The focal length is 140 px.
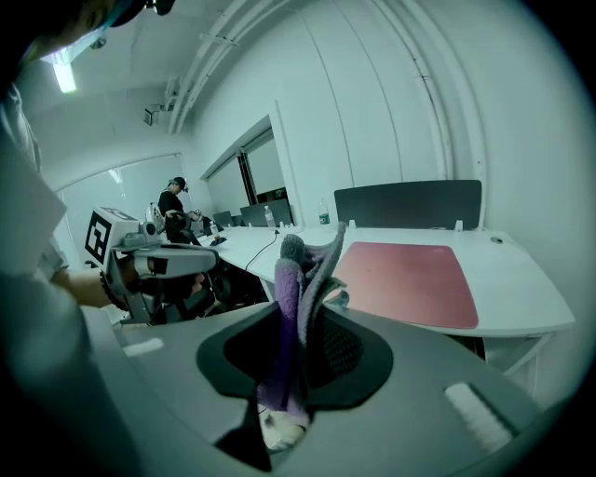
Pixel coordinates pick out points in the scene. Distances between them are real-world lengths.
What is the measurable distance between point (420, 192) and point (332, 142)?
0.624 metres

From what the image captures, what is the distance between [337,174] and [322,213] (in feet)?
1.033

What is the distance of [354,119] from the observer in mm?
696

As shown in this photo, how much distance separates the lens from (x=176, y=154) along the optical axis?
6.443ft

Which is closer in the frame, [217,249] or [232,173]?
[217,249]

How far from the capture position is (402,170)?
66.4 centimetres

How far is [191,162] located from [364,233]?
3.190 metres

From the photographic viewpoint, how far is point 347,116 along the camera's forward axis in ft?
2.321

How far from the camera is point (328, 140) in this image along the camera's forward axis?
2.767 feet

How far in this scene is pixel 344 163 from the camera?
33.48 inches

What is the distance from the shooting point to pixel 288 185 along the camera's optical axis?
1157mm

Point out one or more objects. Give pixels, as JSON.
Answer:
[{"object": "cloth", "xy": [295, 298]}]

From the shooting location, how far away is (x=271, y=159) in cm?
142.0

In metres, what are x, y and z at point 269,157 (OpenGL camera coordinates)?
(-0.317, 0.849, -1.424)

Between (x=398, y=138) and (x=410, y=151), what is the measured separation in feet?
0.331

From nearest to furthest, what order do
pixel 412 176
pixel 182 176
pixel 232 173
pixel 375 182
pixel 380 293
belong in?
pixel 380 293 < pixel 412 176 < pixel 375 182 < pixel 232 173 < pixel 182 176

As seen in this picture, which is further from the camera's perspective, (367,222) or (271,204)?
(271,204)

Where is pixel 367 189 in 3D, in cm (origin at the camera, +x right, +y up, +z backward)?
(38.5, 25.2, -71.8)
